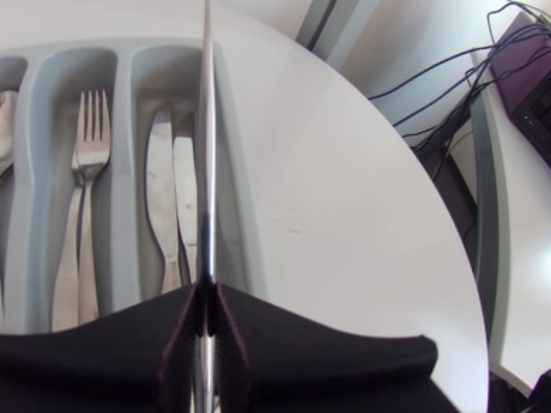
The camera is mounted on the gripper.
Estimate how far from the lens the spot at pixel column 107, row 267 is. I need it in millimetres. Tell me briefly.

The camera is 162mm from the spot at pixel column 107, row 267.

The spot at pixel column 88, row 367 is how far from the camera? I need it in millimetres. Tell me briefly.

I'd say 34mm.

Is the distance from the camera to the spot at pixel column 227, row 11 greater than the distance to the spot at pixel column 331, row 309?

Yes.

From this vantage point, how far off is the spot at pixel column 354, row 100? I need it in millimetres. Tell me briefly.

Approximately 327mm.

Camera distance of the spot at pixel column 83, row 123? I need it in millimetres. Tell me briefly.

Somewhere near 190mm.

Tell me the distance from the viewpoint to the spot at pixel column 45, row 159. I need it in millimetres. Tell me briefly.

The depth is 174mm.

